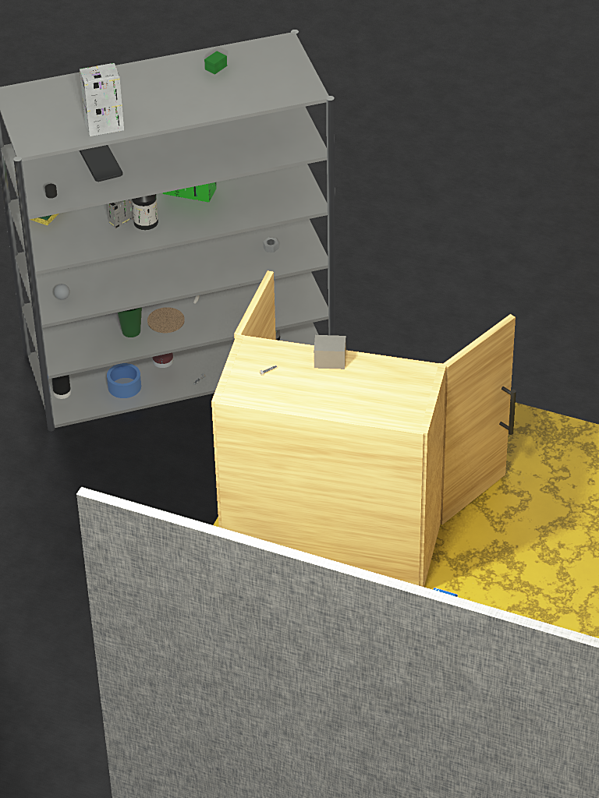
Query: How far back is pixel column 466, row 99 relative to the block at column 329, row 351, as seen by the camera? No need to be exact. Answer in a sentence.
Result: I'd say 290 cm.
Query: Judging from the image, how far is the block at column 329, row 351 from pixel column 579, row 526? No need to be exact. Answer in a sentence.
Result: I get 74 cm.
Query: By what amount is pixel column 454, row 36 deeper than pixel column 370, row 564? No need to be exact. Tell me briefly.
Result: 298 cm more distance.
Query: Tell me if pixel column 391, row 559 is beyond 680 cm from the camera. (Y/N)
Result: N
Query: what is distance of pixel column 373, row 322 to the camera
No need to be exact. Answer in a sentence.
Result: Its depth is about 679 cm.
